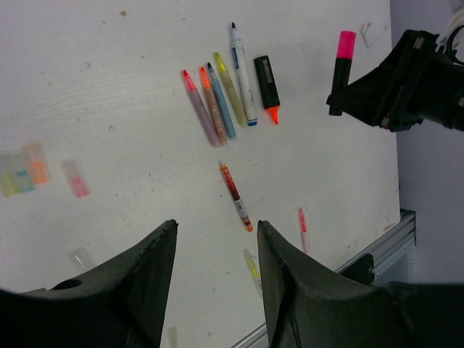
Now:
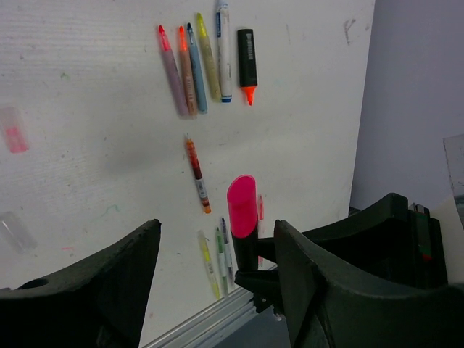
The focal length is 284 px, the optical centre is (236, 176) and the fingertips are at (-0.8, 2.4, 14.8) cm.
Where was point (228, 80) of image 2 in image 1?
[251, 105]
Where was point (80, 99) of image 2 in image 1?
[125, 145]
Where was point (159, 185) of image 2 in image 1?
[201, 210]
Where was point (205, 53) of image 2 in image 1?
[227, 85]
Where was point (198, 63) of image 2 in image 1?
[221, 95]
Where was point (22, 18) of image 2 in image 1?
[76, 89]
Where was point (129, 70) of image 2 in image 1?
[163, 113]
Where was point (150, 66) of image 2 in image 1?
[180, 106]
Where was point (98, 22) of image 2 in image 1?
[133, 79]
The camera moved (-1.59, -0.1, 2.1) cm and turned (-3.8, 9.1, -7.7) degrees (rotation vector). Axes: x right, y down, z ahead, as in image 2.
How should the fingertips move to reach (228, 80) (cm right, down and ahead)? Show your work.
In image 1: (251, 105)
Lens distortion: small
With the camera's turn undone = (251, 105) rotated by (3.8, -9.1, 7.7) degrees = (217, 84)
Shift in x = 217 - 228 = -11 px
Pixels from centre = 217 - 236 = -19 px
Depth = (focal length * move right - pixels from centre * move ahead) / shift = (284 * (-1.59) - (-19) * 2.1) / (-11) = (-451.56 - (-39.9)) / (-11) = -411.66 / (-11) = 37.4 cm
Right of the camera = (x - centre x) * depth / focal length = (228 - 236) * 37.4 / 284 = -1.1 cm
Down from the camera = (y - centre y) * depth / focal length = (80 - 176) * 37.4 / 284 = -12.6 cm
From the fingertips = (right, down, depth) - fingertips = (-1.1, -12.6, 37.4) - (-0.8, 2.4, 14.8) = (-0.3, -15.0, 22.6) cm
Between the fingers? no
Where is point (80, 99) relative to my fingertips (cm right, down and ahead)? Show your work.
In image 1: (125, 145)
Lens distortion: small
With the camera's turn undone = (125, 145) rotated by (3.8, -9.1, 7.7) degrees = (75, 103)
Shift in x = 75 - 80 = -5 px, too small to triangulate
Estimated depth ~ 27.6 cm
Right of the camera ~ -15.4 cm
Down from the camera ~ -7.5 cm
From the fingertips = (right, down, depth) - fingertips = (-15.4, -7.5, 27.6) - (-0.8, 2.4, 14.8) = (-14.6, -9.9, 12.8) cm
Between the fingers? no
